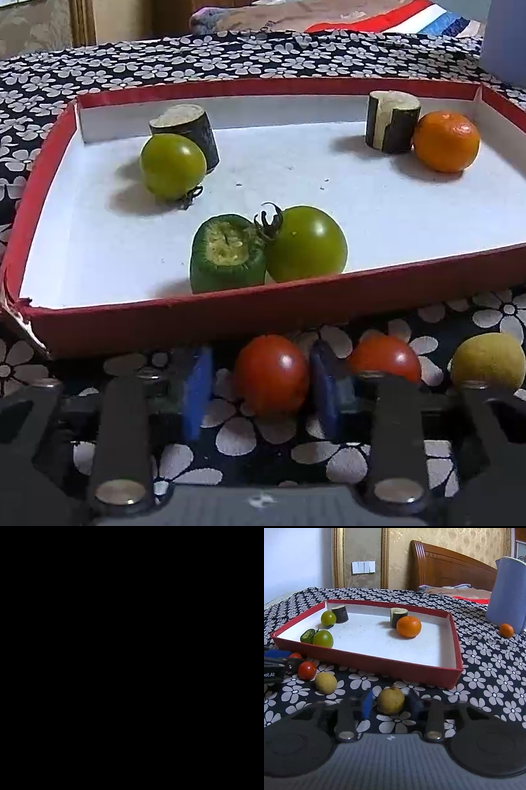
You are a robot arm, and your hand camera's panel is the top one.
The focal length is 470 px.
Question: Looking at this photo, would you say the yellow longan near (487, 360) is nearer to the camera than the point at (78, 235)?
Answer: Yep

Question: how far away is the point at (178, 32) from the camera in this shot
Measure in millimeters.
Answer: The point at (178, 32) has a depth from the camera of 1113 mm.

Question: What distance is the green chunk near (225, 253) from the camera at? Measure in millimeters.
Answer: From the viewpoint of this photo, the green chunk near (225, 253) is 177 mm away.

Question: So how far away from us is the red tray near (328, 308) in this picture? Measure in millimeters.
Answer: From the lens, the red tray near (328, 308) is about 174 mm away.

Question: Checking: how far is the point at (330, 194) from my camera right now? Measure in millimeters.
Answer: The point at (330, 194) lies at roughly 260 mm from the camera.

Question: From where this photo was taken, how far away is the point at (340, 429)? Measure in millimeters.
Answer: Relative to the camera, the point at (340, 429) sits at a depth of 101 mm.

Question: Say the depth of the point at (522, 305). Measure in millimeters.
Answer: The camera is separated from the point at (522, 305) by 198 mm.

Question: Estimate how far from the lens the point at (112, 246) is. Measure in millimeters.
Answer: The point at (112, 246) has a depth from the camera of 218 mm.

